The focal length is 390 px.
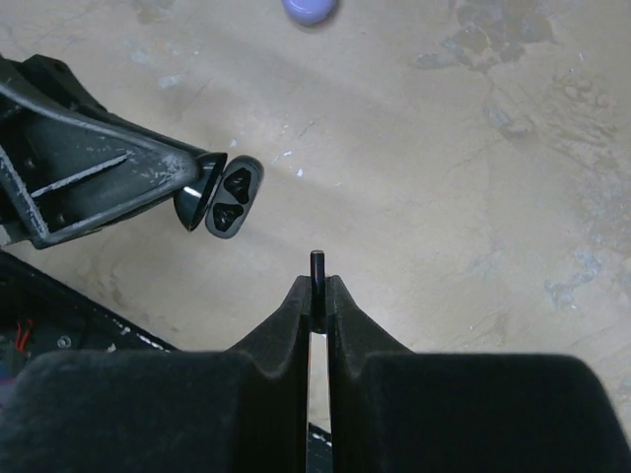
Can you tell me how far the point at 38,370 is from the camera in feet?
0.112

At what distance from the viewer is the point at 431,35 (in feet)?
1.108

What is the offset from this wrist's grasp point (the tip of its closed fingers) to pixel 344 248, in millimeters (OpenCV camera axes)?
(23, -9, 230)

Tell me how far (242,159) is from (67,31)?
31.4cm

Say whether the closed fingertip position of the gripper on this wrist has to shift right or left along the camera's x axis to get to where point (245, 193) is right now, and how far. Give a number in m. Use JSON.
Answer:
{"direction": "left", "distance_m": 0.041}

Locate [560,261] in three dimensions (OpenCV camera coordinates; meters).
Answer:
(0.222, 0.019, 0.357)

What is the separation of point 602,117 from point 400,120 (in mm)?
173

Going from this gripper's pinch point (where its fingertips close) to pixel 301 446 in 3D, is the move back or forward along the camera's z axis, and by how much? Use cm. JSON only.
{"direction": "back", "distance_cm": 7.8}

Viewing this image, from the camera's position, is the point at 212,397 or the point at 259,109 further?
the point at 259,109

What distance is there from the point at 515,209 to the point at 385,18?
208 mm

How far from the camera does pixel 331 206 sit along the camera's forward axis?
374 mm

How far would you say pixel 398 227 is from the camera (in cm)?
37.0

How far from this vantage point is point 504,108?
13.40 inches

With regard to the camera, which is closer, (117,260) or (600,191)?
(600,191)

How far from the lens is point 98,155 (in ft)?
0.629

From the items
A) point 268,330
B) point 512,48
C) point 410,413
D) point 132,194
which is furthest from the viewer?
point 512,48

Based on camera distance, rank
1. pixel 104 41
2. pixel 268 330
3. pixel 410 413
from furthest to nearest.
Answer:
pixel 104 41 > pixel 268 330 > pixel 410 413

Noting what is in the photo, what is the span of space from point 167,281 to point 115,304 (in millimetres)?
69

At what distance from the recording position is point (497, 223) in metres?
0.358

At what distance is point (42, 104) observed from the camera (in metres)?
0.180

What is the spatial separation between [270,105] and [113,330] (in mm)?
296

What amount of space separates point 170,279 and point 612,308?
43.6 centimetres

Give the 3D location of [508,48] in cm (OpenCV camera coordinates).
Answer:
(16.1, -16.7, 33.2)

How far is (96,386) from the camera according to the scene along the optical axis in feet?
0.106

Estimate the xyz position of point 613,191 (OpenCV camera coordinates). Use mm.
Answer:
(260, -45, 341)

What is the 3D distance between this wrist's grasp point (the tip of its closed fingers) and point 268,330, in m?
0.061
